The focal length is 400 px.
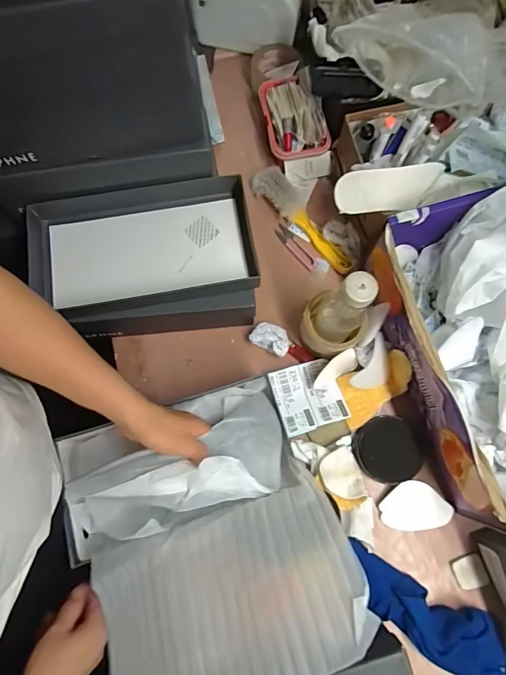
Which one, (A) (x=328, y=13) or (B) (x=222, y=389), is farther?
(A) (x=328, y=13)

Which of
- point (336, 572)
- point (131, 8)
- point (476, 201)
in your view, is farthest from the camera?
point (476, 201)

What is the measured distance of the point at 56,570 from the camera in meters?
0.47

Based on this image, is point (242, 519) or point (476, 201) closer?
point (242, 519)

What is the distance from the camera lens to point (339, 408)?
591 millimetres

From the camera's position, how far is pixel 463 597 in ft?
1.76

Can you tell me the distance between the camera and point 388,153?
1.965 feet

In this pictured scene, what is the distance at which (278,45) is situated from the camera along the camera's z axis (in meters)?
0.74

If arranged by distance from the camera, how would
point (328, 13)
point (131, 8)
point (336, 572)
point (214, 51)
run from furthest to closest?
point (214, 51), point (328, 13), point (336, 572), point (131, 8)

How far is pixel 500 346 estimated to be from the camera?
0.51m

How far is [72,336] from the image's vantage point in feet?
1.33

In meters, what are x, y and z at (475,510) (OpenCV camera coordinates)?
(0.282, 0.219, 0.506)

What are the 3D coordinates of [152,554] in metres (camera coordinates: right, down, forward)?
(-0.113, 0.245, 0.449)

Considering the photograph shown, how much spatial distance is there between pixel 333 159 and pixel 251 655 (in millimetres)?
703

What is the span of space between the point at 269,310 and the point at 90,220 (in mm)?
307

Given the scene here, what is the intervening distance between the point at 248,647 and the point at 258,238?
56.5 cm

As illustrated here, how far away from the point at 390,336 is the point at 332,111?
14.96 inches

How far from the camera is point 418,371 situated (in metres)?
0.54

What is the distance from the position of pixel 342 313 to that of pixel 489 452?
10.31 inches

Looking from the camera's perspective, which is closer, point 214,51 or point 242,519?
point 242,519

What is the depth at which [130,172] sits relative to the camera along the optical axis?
20.79 inches

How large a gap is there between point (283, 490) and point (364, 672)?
0.21 meters

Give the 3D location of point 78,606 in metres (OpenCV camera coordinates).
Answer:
(-0.193, 0.298, 0.441)
